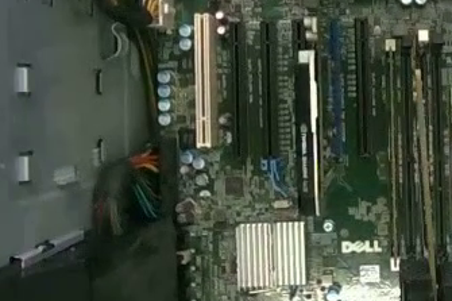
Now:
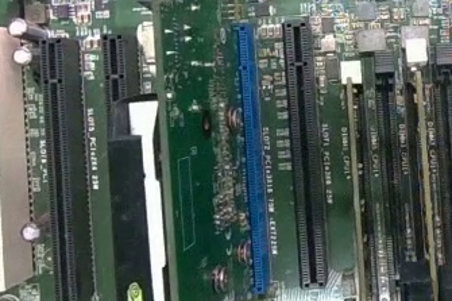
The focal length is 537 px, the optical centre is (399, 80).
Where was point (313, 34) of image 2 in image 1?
[369, 25]
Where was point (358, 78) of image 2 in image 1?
[393, 48]
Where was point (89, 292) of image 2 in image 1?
[246, 155]
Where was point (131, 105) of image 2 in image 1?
[300, 51]
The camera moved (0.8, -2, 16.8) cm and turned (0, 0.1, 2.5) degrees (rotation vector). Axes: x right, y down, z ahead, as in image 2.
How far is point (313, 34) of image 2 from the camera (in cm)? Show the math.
Same point in image 1: (369, 25)
Lens distortion: small
Without the rotation = (369, 25) rotated by (0, -0.1, -2.5) degrees = (366, 26)
Disparity in x = 366 - 313 = 53 px
Pixels from centre = 366 - 399 = -33 px
Depth = (focal length · move right - pixels from centre · move ahead) / disparity = (537 · 0.8 - (-33) · 16.8) / 53 = (429.6 - (-554.4)) / 53 = 984 / 53 = 18.6 cm
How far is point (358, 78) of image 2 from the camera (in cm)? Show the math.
Same point in image 1: (393, 48)
Lens distortion: small
Without the rotation = (393, 48) rotated by (0, -0.1, -2.5) degrees = (391, 48)
Disparity in x = 391 - 358 = 33 px
Pixels from centre = 391 - 399 = -8 px
Depth = (focal length · move right - pixels from centre · move ahead) / disparity = (537 · 0.8 - (-8) · 16.8) / 33 = (429.6 - (-134.4)) / 33 = 564 / 33 = 17.1 cm
